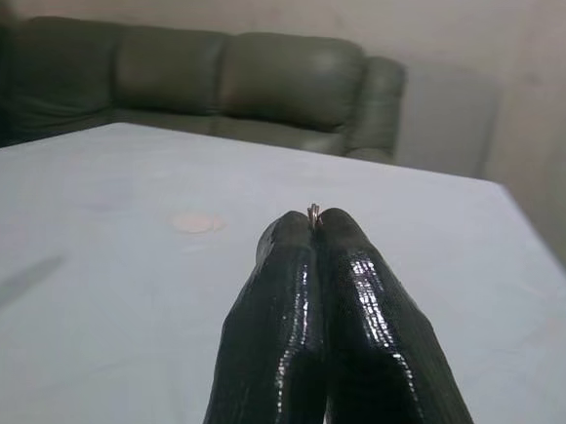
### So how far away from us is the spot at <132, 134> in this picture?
Depth: 84.7 cm.

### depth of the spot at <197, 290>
Maybe 28.4 cm.

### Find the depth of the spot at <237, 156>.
Maybe 79.1 cm.

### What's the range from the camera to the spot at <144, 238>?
It's 35.3 cm away.

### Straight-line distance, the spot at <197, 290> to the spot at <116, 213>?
It comes to 16.1 cm.

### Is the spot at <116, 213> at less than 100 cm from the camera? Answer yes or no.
Yes.

